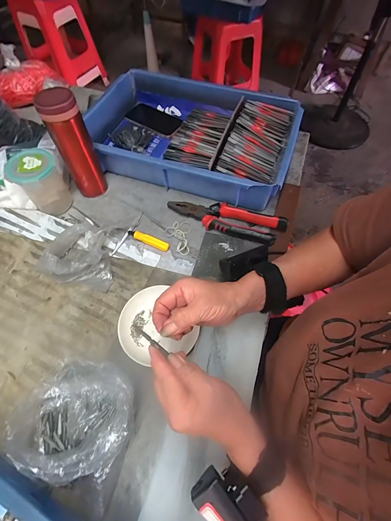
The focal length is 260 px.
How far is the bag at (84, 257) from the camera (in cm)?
46.2
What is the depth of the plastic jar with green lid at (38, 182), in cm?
48.6
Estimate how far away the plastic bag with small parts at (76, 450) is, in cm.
32.0
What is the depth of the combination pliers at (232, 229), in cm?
50.3
